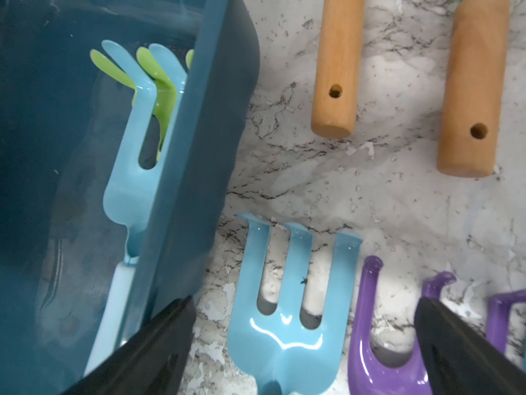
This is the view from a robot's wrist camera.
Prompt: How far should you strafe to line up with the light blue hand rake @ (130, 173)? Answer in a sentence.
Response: The lateral move that lines the hand up with the light blue hand rake @ (130, 173) is 3.6 inches to the left.

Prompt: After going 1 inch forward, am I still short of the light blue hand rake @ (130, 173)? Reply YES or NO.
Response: YES.

